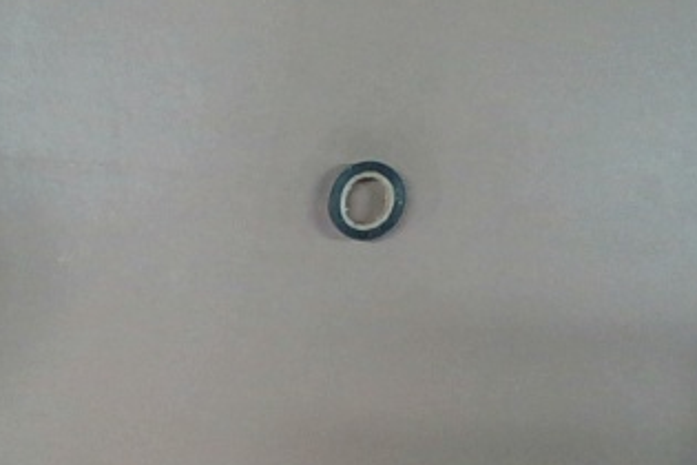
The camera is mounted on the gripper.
the black tape roll width across: 5.2 centimetres
